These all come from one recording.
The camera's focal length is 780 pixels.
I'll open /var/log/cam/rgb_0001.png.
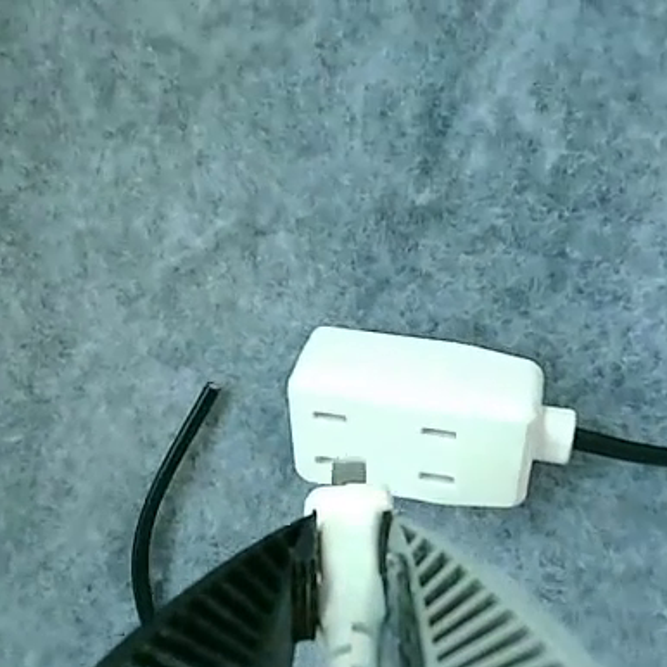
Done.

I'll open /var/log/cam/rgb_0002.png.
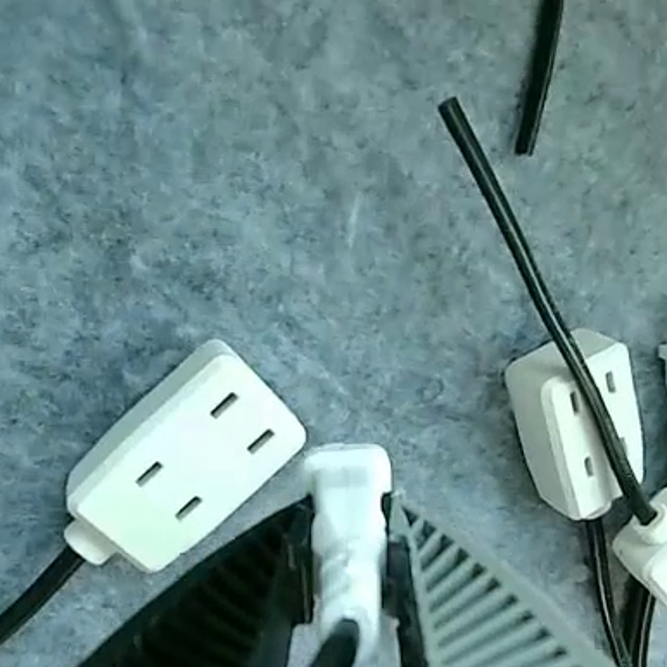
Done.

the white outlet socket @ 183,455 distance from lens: 179 millimetres
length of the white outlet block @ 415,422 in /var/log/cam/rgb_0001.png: 54 millimetres
